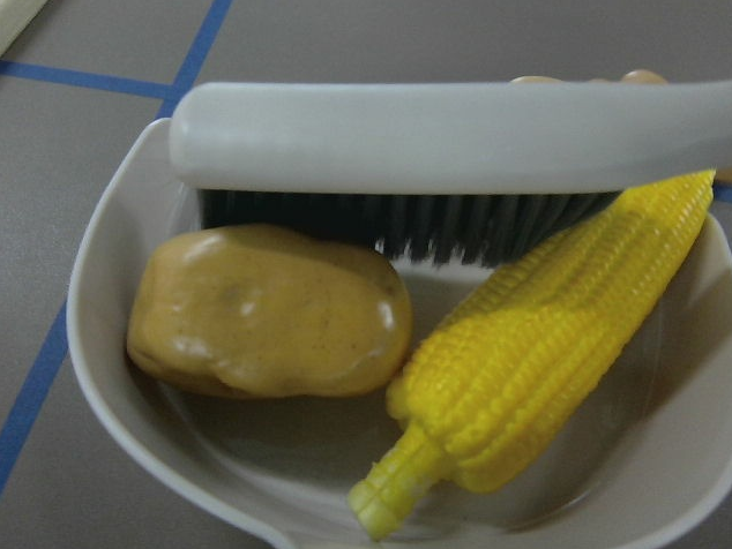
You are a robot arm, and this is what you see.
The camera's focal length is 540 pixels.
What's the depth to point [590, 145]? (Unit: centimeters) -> 14.0 cm
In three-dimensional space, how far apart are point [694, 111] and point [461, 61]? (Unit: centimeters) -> 17.0 cm
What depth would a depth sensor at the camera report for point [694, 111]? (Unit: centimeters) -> 14.3 cm
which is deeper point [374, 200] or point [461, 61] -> point [461, 61]
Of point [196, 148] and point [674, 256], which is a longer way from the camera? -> point [674, 256]
